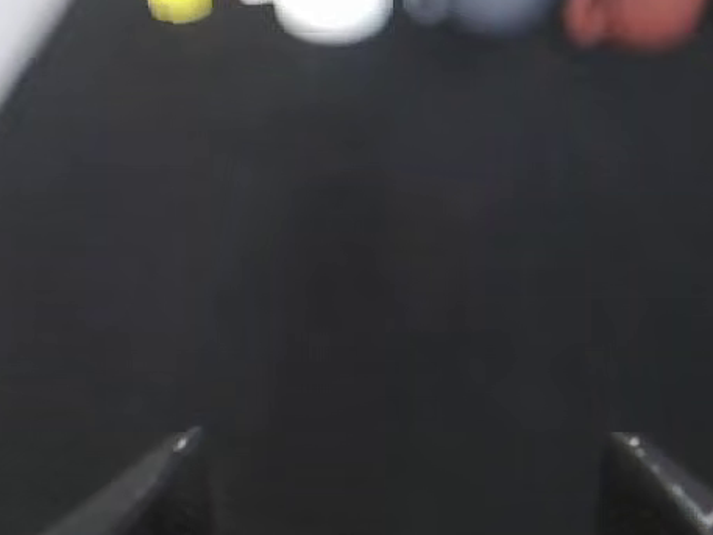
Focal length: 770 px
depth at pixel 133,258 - 37.0 cm
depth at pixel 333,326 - 33.4 cm
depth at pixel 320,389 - 31.0 cm
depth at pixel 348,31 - 52.1 cm
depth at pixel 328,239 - 37.6 cm
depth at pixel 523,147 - 42.6 cm
